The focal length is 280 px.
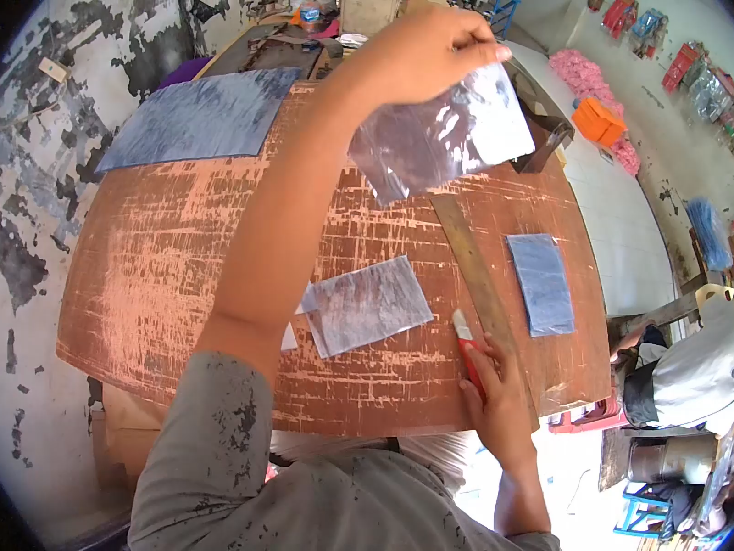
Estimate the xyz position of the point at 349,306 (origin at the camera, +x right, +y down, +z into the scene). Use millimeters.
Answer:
(-25, 44, 403)

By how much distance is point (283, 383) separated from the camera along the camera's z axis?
365 mm

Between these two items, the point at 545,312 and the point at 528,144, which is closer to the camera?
the point at 528,144

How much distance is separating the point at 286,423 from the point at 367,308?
20.5 cm

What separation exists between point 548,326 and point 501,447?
22.5 cm

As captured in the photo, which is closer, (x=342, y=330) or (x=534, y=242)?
(x=342, y=330)

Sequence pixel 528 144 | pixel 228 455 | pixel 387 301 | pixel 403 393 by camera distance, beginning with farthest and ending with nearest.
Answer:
pixel 387 301, pixel 403 393, pixel 528 144, pixel 228 455

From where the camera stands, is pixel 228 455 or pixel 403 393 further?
pixel 403 393

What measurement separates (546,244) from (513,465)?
1.266 ft

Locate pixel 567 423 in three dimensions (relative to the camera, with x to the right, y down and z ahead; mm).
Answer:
(953, 719, 966)

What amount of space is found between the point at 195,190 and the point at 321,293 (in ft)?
1.103

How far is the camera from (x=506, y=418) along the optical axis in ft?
0.920

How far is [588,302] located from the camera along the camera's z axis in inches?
16.66

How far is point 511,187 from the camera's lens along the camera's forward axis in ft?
1.661

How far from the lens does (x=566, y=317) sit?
0.404m

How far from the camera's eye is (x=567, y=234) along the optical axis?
48.0cm

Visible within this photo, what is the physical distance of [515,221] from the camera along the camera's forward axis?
0.479 metres

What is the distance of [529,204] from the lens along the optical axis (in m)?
0.497

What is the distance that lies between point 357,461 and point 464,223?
44.2 cm

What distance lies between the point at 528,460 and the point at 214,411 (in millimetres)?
376

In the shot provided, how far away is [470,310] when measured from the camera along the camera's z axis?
0.411 metres

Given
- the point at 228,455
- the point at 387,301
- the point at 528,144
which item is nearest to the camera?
the point at 228,455

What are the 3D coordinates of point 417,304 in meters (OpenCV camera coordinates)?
(0.074, 0.043, 0.409)
